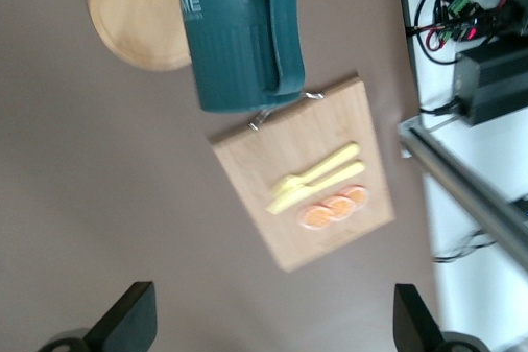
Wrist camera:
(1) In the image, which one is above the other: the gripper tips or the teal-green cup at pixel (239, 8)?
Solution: The teal-green cup at pixel (239, 8).
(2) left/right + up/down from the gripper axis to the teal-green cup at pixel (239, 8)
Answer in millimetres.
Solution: 25 mm to the left / 140 mm up.
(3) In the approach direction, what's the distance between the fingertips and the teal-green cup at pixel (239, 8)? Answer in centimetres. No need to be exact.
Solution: 8 cm.
